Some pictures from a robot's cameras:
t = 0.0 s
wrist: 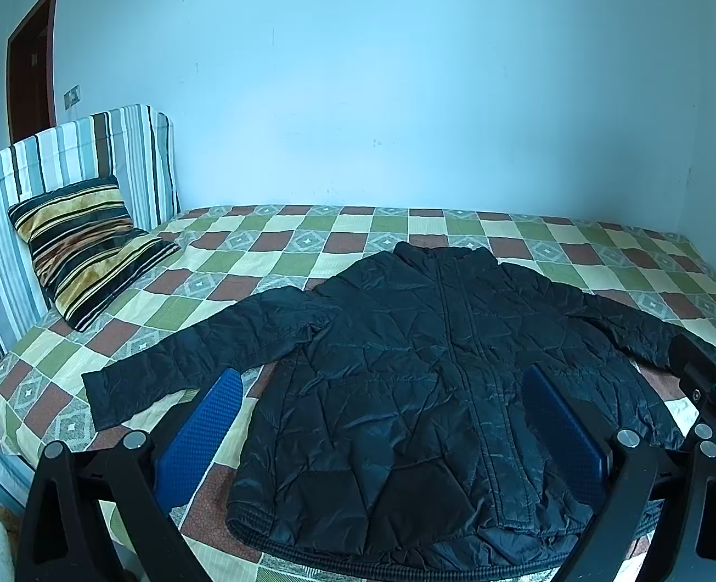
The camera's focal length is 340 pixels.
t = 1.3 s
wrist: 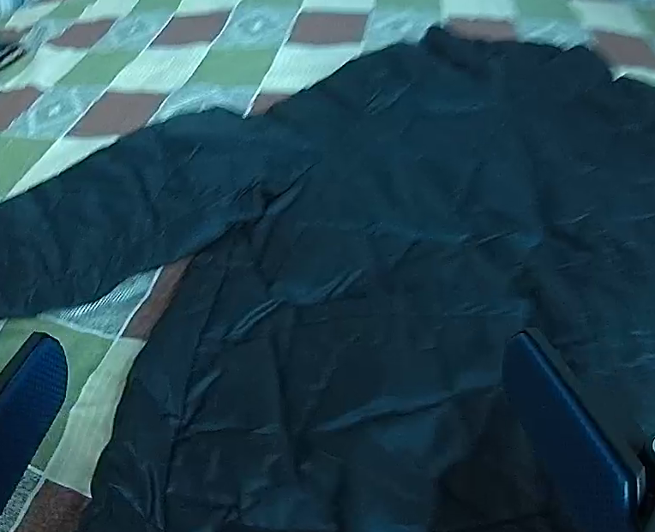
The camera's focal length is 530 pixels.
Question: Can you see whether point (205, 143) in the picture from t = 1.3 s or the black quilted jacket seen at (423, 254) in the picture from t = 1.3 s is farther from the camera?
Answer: Probably point (205, 143) in the picture from t = 1.3 s.

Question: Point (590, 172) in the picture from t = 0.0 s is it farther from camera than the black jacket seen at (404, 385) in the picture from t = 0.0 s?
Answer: yes

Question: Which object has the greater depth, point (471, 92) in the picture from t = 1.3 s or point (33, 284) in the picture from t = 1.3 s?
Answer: I think point (471, 92) in the picture from t = 1.3 s.

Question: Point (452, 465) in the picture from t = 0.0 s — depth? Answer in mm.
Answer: It's 279 millimetres away.

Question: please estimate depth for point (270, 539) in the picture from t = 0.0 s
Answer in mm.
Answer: The depth is 227 millimetres.

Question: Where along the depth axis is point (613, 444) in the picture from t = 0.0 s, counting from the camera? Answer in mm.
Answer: Around 62 millimetres.

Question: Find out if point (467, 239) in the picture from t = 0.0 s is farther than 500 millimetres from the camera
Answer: yes

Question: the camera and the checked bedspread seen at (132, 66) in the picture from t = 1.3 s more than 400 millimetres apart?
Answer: yes

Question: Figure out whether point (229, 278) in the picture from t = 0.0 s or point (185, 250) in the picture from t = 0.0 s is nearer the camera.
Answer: Point (229, 278) in the picture from t = 0.0 s is nearer.

